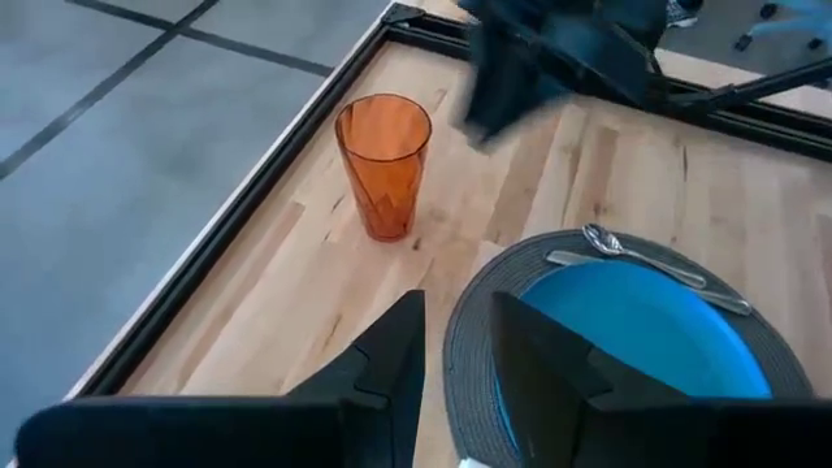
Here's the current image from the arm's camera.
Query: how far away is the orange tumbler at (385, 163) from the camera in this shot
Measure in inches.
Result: I'd estimate 15.4 inches.
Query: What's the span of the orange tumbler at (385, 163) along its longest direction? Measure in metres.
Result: I'd say 0.147 metres.
